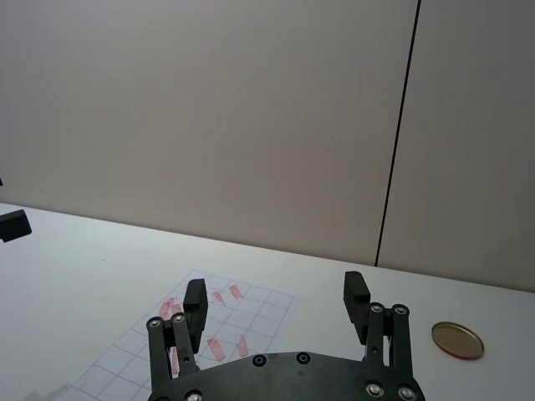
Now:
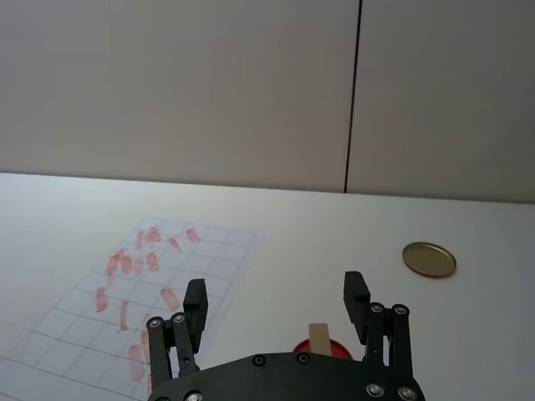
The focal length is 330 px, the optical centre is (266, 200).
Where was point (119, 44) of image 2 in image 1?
[193, 121]
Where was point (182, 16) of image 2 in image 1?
[250, 105]
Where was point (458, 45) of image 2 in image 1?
[485, 150]
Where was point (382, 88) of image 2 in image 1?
[416, 178]
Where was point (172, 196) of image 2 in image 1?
[217, 253]
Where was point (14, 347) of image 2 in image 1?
[79, 377]
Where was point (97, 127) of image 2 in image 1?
[159, 184]
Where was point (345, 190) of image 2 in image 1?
[376, 264]
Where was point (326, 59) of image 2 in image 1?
[368, 150]
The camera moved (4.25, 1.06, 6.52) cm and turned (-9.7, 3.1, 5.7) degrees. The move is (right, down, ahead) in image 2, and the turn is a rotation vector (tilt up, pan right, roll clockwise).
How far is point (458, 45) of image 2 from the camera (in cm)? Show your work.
Same point in image 1: (485, 150)
Lens distortion: small
Without the rotation = (485, 150) rotated by (9.7, -3.1, -5.7) degrees = (461, 72)
Disparity in y = 72 - 45 = 27 px
Pixels from centre = 72 - 200 = -128 px
Depth = (focal length * move down - pixels from centre * move ahead) / disparity = (330 * 1.06 - (-128) * 6.52) / 27 = (349.8 - (-834.56)) / 27 = 1184.36 / 27 = 43.9 cm
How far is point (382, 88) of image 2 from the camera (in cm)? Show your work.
Same point in image 1: (416, 178)
Lens distortion: small
Without the rotation = (416, 178) rotated by (9.7, -3.1, -5.7) degrees = (393, 108)
Disparity in y = 108 - 88 = 20 px
Pixels from centre = 108 - 200 = -92 px
Depth = (focal length * move down - pixels from centre * move ahead) / disparity = (330 * 1.06 - (-92) * 6.52) / 20 = (349.8 - (-599.84)) / 20 = 949.64 / 20 = 47.5 cm
